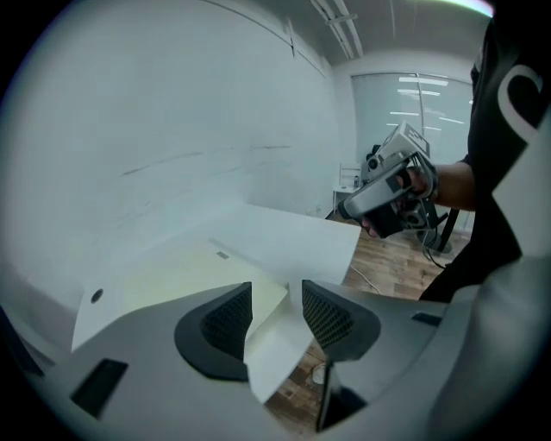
Q1. What is the distance between the camera and pixel 234,216 (m)?
A1. 0.605 m.

Q2. I want the one farther from the camera, pixel 178,216 or pixel 240,116.
A2. Pixel 240,116.

Q3. What is the depth value of pixel 277,217 (m)?
A3. 0.548 m.

Q4. How far away does pixel 270,134 sit from the point where this was shot (m)?
A4. 0.782 m.

Q5. What's the 3D distance pixel 240,116 to pixel 270,134 (m)?
A5. 0.248 m.

Q6. Work out how much farther pixel 352,109 lies from the camera than pixel 392,266 does. Measure in m.
A6. 0.544 m.

